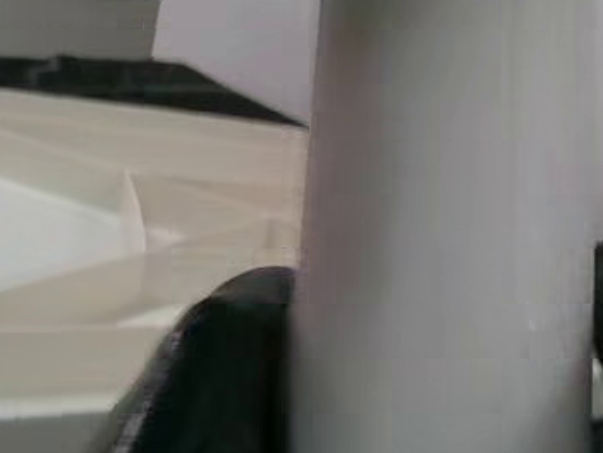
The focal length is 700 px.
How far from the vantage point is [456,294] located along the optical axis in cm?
7.4

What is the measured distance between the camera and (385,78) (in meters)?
0.08

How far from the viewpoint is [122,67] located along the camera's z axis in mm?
844

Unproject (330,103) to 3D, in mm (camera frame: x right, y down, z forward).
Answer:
(4, -15, 84)

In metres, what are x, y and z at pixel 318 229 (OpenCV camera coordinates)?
(0.002, 0.000, 0.082)

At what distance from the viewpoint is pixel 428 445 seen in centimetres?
7.1

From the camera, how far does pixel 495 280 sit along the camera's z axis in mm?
75

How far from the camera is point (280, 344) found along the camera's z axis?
0.08 m

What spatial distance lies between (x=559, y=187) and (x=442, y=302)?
0.02 meters

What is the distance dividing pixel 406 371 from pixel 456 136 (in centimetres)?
2.7

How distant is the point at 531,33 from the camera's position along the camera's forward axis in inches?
3.10

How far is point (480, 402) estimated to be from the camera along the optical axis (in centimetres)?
7.2

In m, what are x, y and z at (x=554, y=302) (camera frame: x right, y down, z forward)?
(0.028, 0.009, 0.076)

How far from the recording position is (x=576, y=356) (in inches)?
2.96

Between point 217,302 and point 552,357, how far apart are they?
0.04m
